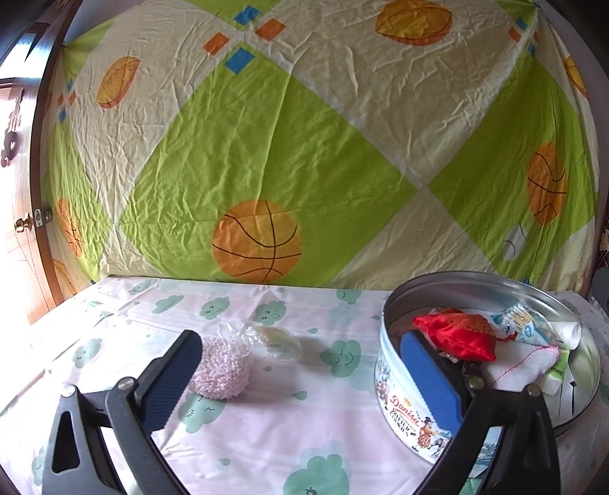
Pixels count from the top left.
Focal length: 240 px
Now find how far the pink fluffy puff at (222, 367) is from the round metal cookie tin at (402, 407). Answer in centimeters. 15.5
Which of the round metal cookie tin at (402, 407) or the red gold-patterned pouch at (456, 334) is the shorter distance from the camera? round metal cookie tin
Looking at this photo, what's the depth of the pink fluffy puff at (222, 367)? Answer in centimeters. 18.7
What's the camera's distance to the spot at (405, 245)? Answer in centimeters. 35.8
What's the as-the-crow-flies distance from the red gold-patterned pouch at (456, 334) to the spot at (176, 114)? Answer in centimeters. 46.3
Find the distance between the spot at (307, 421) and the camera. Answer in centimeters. 16.1
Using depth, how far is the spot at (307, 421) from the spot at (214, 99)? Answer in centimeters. 41.7
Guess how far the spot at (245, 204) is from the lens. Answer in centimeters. 34.3
